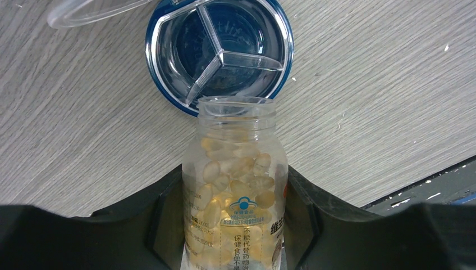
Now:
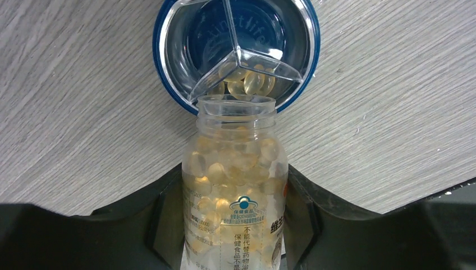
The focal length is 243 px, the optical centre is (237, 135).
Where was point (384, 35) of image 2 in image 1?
[354, 42]
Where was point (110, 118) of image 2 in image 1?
[113, 124]
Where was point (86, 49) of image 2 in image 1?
[91, 64]
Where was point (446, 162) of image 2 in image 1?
[423, 152]
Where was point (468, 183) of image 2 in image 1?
[446, 172]
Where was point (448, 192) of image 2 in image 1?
[428, 181]
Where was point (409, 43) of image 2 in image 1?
[377, 48]
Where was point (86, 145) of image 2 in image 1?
[93, 148]
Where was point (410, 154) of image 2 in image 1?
[389, 146]
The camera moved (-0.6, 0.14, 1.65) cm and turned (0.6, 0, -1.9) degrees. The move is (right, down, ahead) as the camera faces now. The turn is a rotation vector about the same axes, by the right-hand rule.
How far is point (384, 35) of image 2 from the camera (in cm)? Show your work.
Same point in image 1: (354, 42)
Lens distortion: small
With the camera's turn undone = (354, 42) rotated by (-0.6, 0, 1.9) degrees = (357, 49)
Disparity in x = 357 - 384 = -27 px
Pixels from centre = 357 - 237 = 120 px
Depth = (focal length * move right - pixels from centre * move ahead) / disparity = (243 * (-0.6) - 120 * 1.65) / (-27) = (-145.8 - 198) / (-27) = -343.8 / (-27) = 12.7 cm
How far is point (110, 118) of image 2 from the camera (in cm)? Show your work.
Same point in image 1: (113, 124)
Lens distortion: small
With the camera's turn undone = (113, 124) rotated by (-0.6, 0, 1.9) degrees = (113, 122)
Disparity in y = 122 - 118 = 4 px, too small to triangulate
Depth: about 14.4 cm
